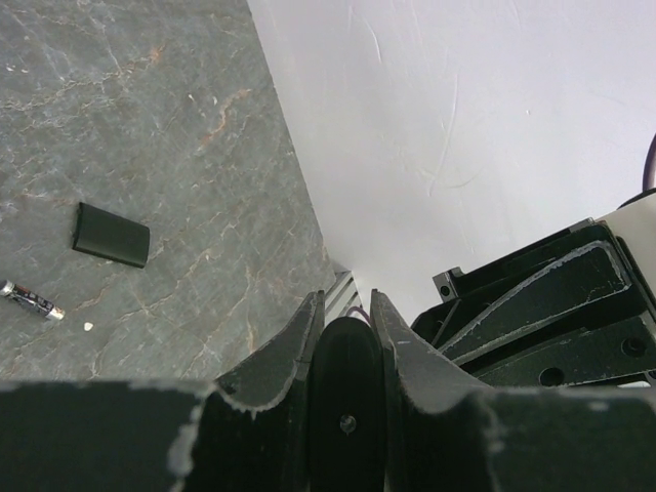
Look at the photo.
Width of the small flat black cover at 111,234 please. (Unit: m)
0.039 meters
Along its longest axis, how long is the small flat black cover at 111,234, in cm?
6.5 centimeters
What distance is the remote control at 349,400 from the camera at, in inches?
3.5 inches
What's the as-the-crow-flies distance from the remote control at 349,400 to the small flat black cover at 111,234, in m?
0.340 meters
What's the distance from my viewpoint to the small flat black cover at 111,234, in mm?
361 millimeters
